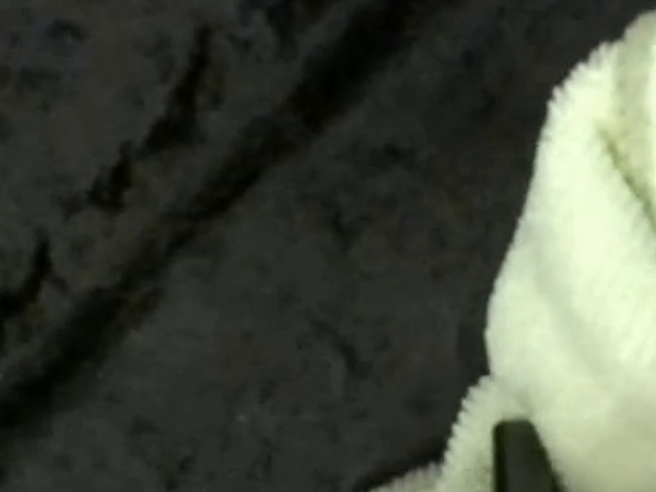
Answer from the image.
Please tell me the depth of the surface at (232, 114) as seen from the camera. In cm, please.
The depth is 17.9 cm.
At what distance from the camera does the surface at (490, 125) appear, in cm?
Roughly 17.3 cm.
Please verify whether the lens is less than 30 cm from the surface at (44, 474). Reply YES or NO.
YES
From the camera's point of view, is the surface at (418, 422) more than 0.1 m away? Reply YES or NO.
YES
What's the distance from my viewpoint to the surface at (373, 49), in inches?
It's about 6.8 in away.
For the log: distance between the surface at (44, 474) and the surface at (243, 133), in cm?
That's roughly 7.3 cm.
